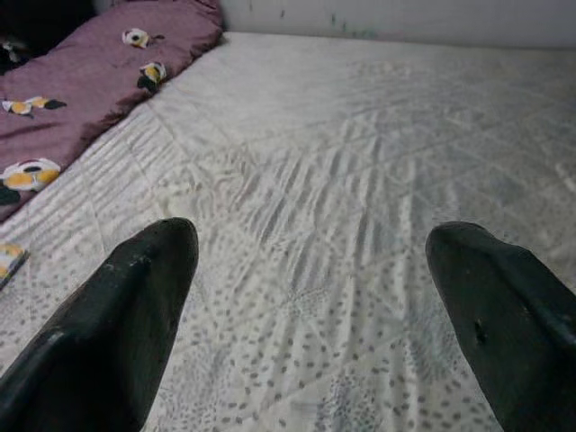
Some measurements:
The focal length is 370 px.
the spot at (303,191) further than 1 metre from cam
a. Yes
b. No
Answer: b.
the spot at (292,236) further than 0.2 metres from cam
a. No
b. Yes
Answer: b.
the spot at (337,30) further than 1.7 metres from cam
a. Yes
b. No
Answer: b.
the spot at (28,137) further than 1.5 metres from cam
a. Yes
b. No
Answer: b.
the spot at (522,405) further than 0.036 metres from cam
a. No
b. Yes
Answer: b.
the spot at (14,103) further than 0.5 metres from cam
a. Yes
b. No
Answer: a.
